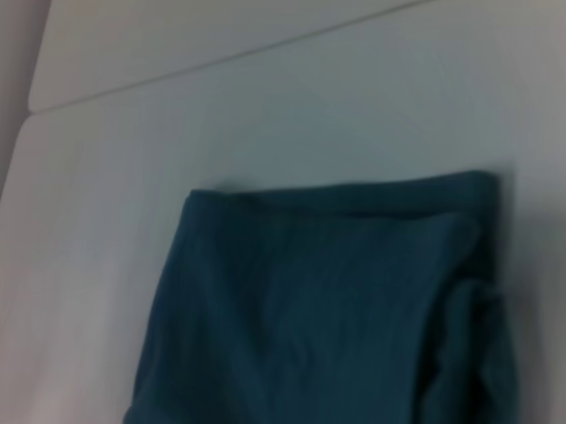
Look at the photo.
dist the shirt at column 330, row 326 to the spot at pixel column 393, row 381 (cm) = 5.3
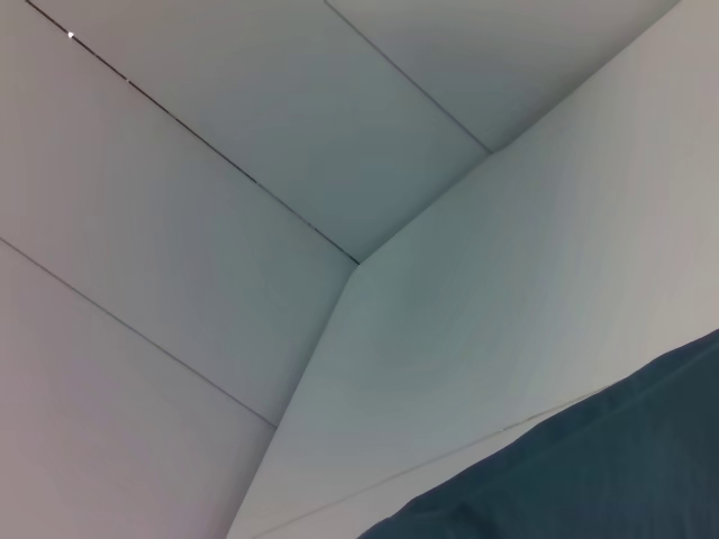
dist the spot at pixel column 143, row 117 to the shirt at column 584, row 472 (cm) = 98.0
